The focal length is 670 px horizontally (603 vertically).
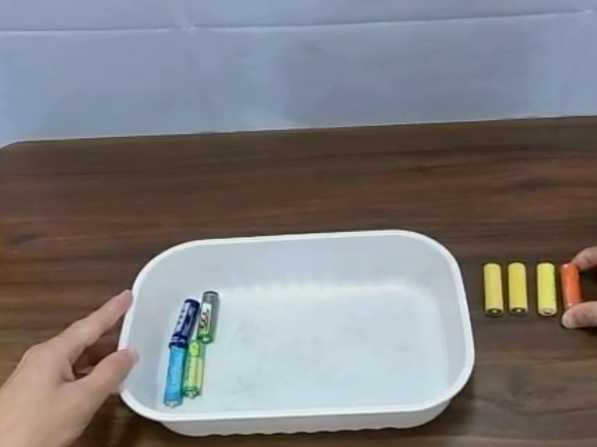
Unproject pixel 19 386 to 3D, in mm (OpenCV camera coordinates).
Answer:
(-168, 110, 417)

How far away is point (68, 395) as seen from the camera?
0.42 metres

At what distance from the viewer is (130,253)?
64.3cm

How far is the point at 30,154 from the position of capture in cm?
76.5

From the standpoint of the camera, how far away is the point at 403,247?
566 mm

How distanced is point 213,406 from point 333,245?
0.571ft

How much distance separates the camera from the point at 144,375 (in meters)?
0.53

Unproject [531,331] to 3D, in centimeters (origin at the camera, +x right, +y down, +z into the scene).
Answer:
(18.5, 9.5, 52.0)

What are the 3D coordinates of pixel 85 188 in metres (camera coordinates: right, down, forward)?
(-0.222, -0.041, 0.719)

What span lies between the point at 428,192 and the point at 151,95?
31.2 cm

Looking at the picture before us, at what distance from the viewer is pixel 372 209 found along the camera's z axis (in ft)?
2.05

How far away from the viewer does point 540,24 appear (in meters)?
0.59

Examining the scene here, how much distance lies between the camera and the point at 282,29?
61.8cm

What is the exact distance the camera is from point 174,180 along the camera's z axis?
0.70 meters
